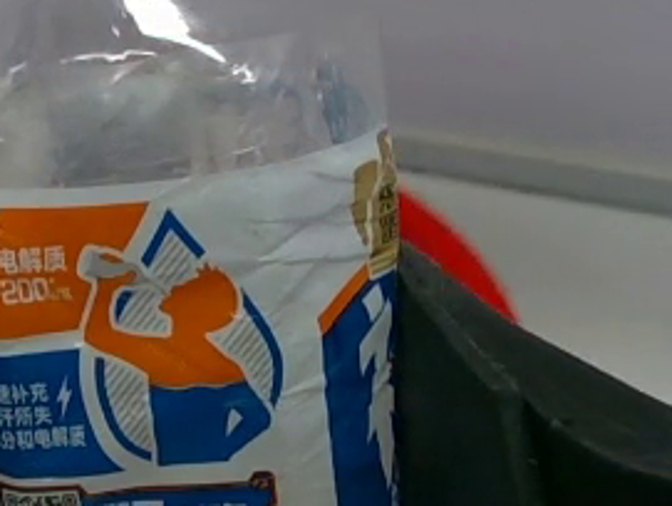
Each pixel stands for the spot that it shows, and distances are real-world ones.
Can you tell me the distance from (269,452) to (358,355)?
0.015m

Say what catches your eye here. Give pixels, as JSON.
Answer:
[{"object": "clear bottle", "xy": [142, 358]}]

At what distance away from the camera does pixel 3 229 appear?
105mm

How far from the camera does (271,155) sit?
11.0cm

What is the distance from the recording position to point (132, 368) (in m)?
0.111

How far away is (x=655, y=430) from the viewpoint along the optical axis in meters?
0.084

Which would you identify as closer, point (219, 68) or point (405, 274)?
point (219, 68)

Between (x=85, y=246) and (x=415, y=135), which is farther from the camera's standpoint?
(x=415, y=135)

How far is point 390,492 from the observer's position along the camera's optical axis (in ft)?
0.419

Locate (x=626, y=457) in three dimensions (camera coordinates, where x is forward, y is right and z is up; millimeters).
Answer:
(74, 20, -14)

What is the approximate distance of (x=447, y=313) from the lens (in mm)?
116

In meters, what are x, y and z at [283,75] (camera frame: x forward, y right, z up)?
(0.112, -0.006, 0.020)

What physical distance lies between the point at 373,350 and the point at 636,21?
467mm

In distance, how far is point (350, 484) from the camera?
12.1 centimetres

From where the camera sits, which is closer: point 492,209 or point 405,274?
point 405,274

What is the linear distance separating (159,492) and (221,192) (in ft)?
0.120

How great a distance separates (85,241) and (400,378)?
0.159 ft

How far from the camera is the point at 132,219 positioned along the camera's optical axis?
0.106 metres
